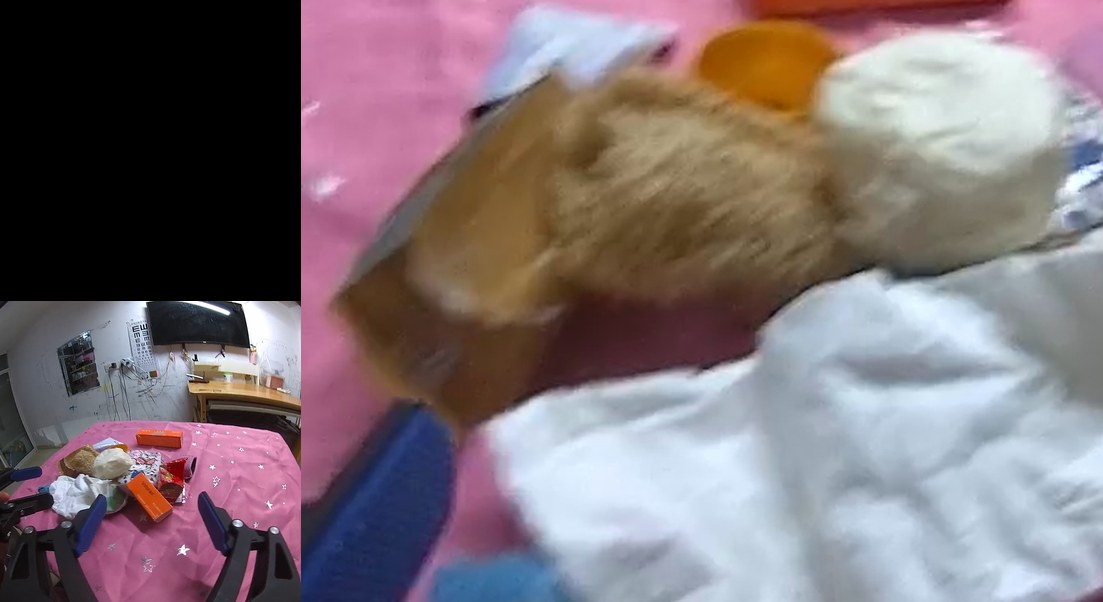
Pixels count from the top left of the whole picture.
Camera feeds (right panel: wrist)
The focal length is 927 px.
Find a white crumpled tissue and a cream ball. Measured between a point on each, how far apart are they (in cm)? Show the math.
White crumpled tissue: at (893, 467), depth ≈ 14.5 cm
Cream ball: at (946, 152), depth ≈ 17.3 cm
Offset in the image plane ≈ 5.3 cm
Depth offset = 17.3 - 14.5 = 2.8 cm
Total distance = sqrt(offset in the image plane^2 + depth offset^2) = sqrt(5.3^2 + 2.8^2) = 6.0 cm
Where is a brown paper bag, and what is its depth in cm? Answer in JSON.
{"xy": [459, 272], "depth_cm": 16.2}
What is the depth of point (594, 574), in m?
0.127
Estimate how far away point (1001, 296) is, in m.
0.163
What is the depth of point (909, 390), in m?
0.153
